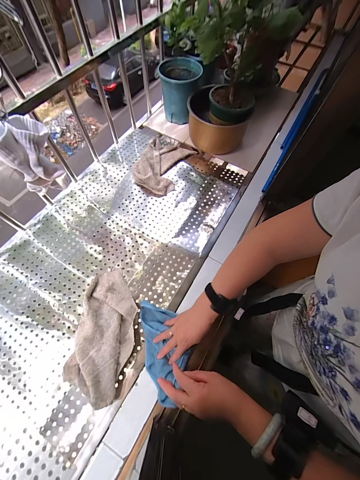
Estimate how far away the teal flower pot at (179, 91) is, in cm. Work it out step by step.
Edge pixels: (184, 56), (170, 122)
True span ≈ 26.9 cm
Span in pixels = √((184 − 170)² + (122 − 56)²) = 67 px
Focal length ≈ 200 px
Distance from the camera = focal length × true span / span in pixels = 200 × 26.9 / 67 = 80.3 cm
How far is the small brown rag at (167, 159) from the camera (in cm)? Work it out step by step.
Edge pixels: (180, 142), (149, 192)
True span ≈ 21.4 cm
Span in pixels = √((180 − 149)² + (192 − 142)²) = 59 px
Distance from the camera = focal length × true span / span in pixels = 200 × 21.4 / 59 = 72.5 cm
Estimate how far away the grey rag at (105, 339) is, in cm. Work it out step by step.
Edge pixels: (121, 270), (84, 394)
True span ≈ 31.8 cm
Span in pixels = √((121 − 84)² + (394 − 270)²) = 129 px
Distance from the camera = focal length × true span / span in pixels = 200 × 31.8 / 129 = 49.3 cm
